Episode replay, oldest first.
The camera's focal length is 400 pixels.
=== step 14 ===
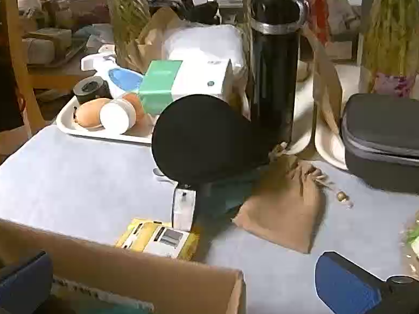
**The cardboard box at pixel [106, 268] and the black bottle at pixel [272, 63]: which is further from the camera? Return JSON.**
{"result": "black bottle"}

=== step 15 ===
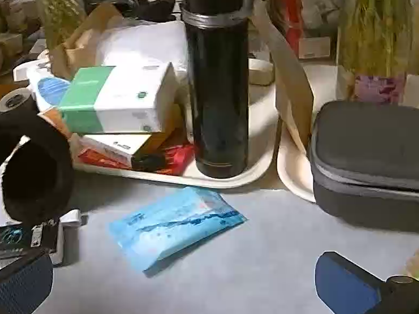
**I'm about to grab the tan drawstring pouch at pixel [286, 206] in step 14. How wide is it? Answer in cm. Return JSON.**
{"result_cm": 9.2}

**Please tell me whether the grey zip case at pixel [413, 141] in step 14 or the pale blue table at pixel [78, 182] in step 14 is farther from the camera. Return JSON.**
{"result": "pale blue table"}

